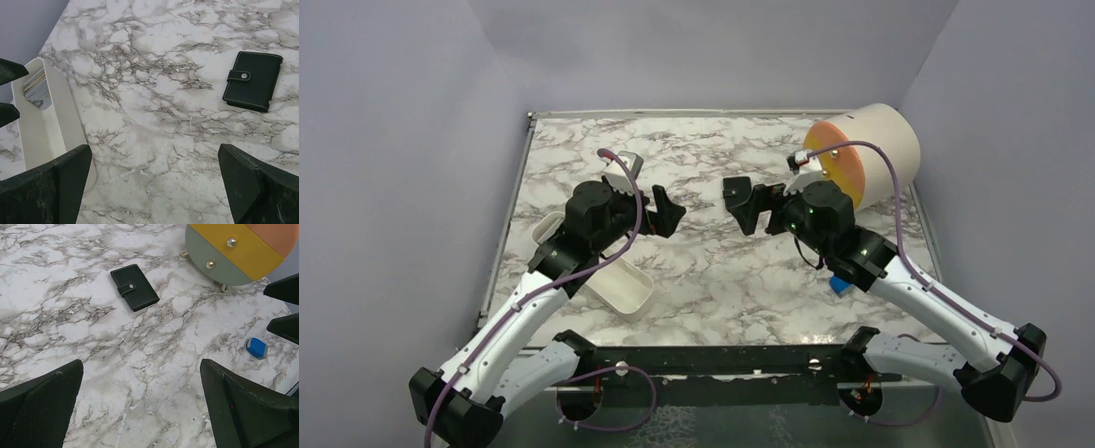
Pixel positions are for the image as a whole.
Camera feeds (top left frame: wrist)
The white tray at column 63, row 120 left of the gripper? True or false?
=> true
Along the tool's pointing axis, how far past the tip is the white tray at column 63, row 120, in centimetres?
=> Roughly 20.8 cm ahead of the tips.
